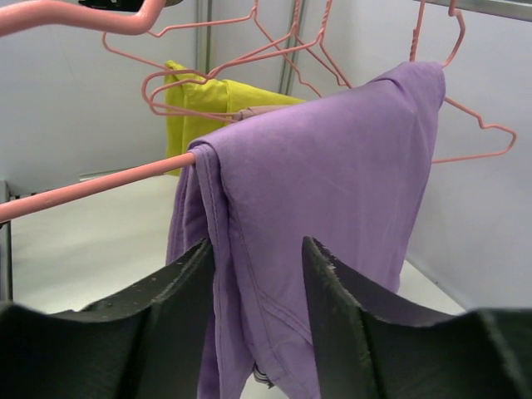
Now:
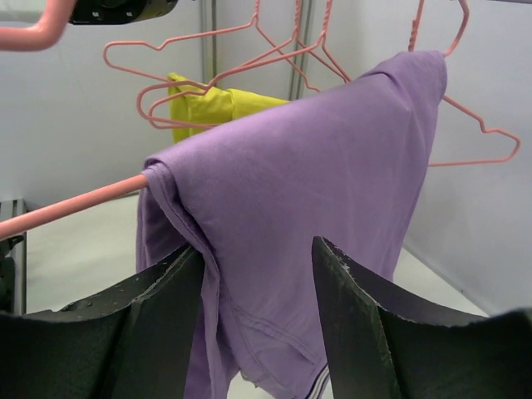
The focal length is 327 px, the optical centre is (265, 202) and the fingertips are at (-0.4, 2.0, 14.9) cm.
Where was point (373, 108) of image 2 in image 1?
[382, 109]
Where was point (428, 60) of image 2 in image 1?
[428, 70]
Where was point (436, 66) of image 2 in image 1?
[436, 76]
